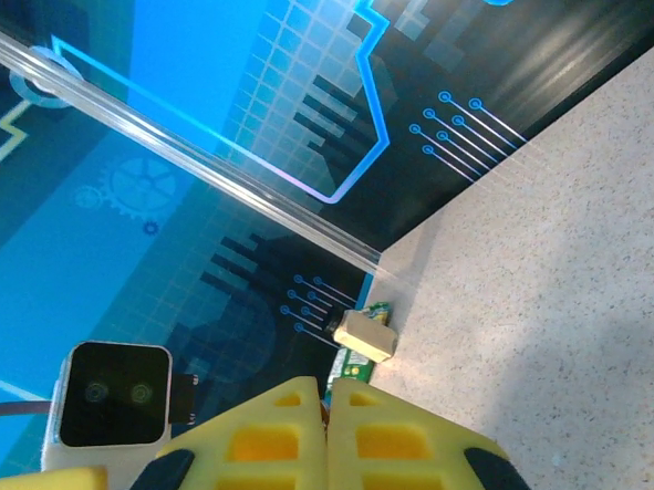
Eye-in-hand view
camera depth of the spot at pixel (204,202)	87 centimetres
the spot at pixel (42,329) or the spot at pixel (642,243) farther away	The spot at pixel (42,329)
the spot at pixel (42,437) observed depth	61 centimetres
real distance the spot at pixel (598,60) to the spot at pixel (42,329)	86 centimetres
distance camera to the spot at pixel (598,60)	51 centimetres
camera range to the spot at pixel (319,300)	89 centimetres
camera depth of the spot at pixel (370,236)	93 centimetres
